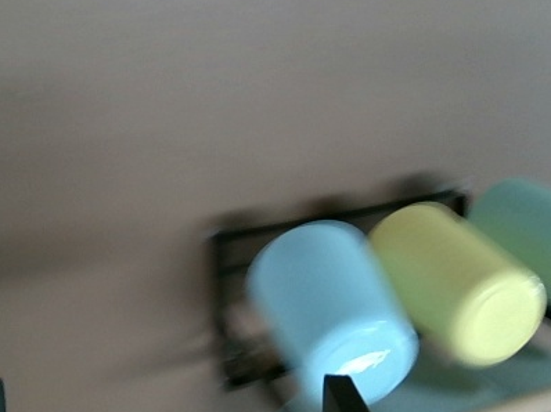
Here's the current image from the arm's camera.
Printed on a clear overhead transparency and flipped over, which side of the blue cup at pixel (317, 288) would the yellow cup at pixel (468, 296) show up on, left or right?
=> left
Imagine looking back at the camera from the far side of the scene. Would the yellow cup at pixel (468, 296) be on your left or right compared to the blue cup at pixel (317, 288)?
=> left
